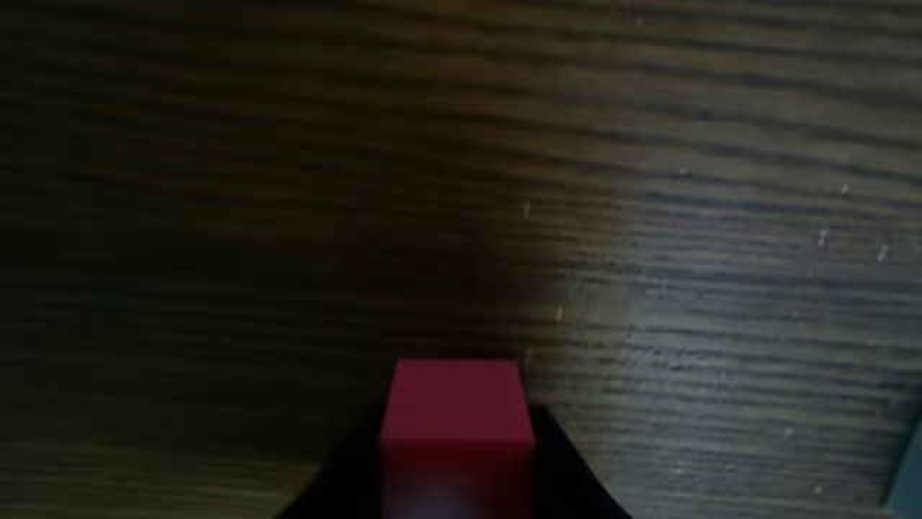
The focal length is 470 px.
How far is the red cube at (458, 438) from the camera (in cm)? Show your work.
Physical size ~ 2.6 cm
Endpoints: (381, 438), (533, 438)
Size in the image = 533 - 381 = 152 px
Distance from the camera = focal length * physical size / size in the image = 470 * 2.6 / 152 = 8.0 cm
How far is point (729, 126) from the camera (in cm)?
8.9
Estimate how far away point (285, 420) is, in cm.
10.7
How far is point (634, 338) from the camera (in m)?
0.100
